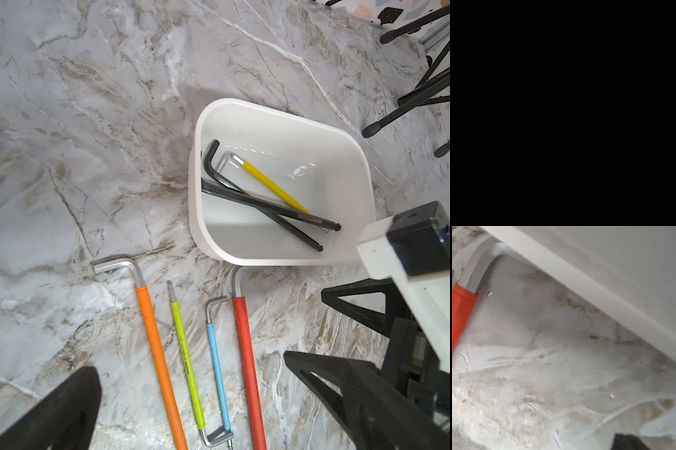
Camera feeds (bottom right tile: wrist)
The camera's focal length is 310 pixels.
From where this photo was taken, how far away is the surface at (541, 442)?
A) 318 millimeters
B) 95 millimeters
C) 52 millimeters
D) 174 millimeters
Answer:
D
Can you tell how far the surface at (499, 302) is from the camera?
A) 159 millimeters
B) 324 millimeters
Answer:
A
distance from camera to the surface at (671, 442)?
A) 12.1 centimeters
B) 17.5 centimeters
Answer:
B
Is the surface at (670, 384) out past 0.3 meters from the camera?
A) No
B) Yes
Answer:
A
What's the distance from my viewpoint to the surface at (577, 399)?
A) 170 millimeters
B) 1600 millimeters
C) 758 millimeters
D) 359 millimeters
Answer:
A
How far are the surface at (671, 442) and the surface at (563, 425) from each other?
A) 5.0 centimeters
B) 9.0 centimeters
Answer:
A
